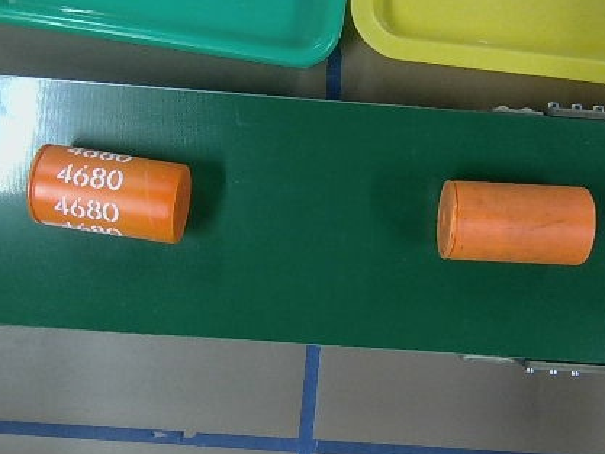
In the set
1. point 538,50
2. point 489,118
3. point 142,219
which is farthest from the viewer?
point 538,50

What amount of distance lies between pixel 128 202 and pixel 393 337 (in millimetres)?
177

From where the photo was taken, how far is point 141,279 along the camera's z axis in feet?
1.365

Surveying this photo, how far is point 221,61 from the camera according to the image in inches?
18.62

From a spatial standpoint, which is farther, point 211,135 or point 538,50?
point 538,50

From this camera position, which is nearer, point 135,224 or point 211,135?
point 135,224

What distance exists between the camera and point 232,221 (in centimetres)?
41.3

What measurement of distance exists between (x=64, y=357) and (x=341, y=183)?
0.241 m

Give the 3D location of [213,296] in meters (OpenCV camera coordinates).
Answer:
(-0.054, 0.043, 0.415)

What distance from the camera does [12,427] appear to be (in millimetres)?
492

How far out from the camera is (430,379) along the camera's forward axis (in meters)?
0.486

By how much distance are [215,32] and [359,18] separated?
0.329ft

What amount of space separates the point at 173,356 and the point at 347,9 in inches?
10.75

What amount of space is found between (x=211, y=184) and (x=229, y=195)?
0.013 m

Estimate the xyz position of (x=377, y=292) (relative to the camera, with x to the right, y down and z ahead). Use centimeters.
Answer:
(4.6, 4.0, 41.3)

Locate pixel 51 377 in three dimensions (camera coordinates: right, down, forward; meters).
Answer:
(-0.180, 0.108, 0.489)

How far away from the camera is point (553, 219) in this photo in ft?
1.258

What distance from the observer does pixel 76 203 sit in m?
0.384

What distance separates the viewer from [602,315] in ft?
1.354

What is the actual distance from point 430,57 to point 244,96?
0.128m

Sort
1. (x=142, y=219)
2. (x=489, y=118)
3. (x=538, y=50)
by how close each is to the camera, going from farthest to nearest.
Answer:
(x=538, y=50)
(x=489, y=118)
(x=142, y=219)

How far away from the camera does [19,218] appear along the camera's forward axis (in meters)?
0.416
